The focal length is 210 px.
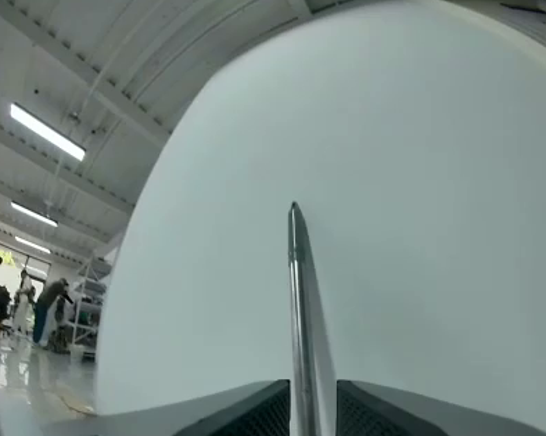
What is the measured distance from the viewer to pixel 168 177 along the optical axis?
29.86 inches

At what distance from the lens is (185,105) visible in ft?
8.009

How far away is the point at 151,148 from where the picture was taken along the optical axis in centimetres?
295.4

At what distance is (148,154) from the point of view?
9.962 ft

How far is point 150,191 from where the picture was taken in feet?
2.686

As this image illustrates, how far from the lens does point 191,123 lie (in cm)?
99.3
